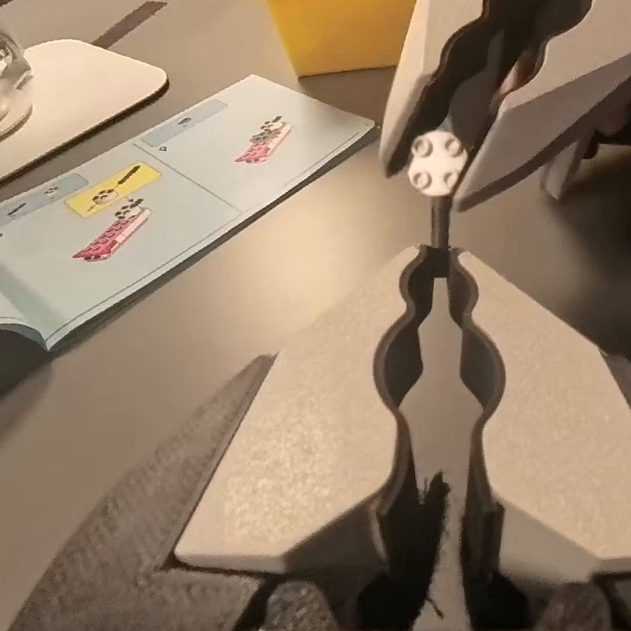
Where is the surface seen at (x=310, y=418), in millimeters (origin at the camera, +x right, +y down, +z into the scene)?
(0, 16, 86)

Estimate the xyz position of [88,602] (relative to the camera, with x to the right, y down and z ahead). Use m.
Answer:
(-0.023, 0.031, 0.068)

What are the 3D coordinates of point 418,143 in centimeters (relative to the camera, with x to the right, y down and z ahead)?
(2.7, -4.4, 13.4)

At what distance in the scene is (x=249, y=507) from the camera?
0.243 ft

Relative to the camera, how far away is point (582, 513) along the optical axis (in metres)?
0.064

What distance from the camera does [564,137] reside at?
4.96 inches

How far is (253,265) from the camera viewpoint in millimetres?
265

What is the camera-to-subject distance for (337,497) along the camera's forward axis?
0.073 m

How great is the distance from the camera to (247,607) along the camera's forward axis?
6.3 cm

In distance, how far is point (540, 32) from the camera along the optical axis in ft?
0.610

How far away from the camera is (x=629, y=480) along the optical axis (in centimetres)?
6.6

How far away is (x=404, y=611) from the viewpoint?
6.02 inches
